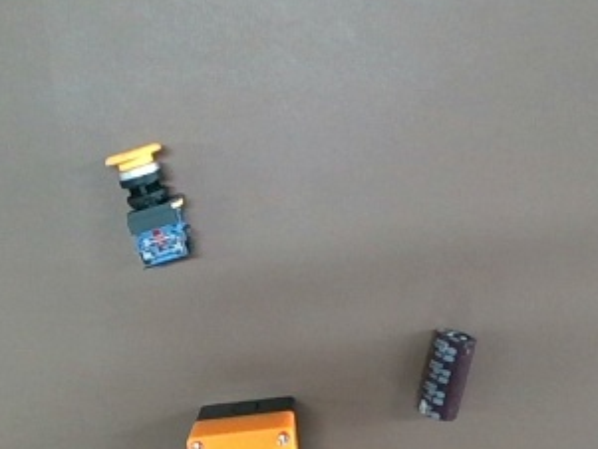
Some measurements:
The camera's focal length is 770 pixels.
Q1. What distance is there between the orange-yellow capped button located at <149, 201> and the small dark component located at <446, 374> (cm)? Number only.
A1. 23.8

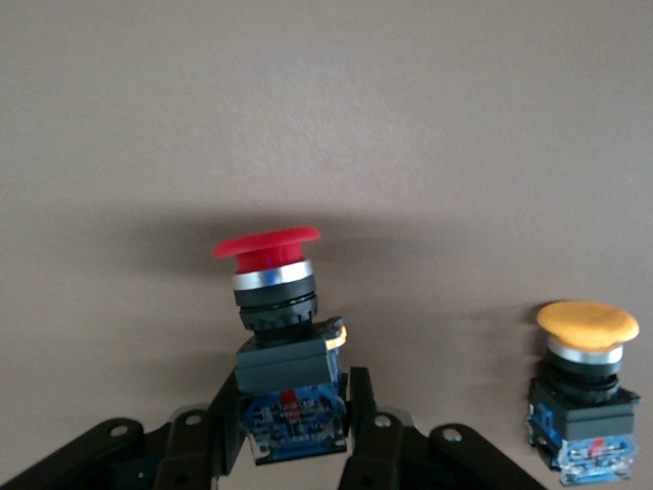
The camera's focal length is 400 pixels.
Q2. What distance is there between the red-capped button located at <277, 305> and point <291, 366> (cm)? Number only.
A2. 2.1

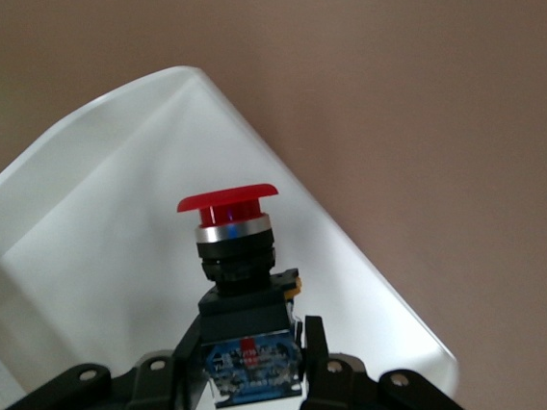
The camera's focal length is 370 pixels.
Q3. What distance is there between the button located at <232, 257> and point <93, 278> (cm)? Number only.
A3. 17.7

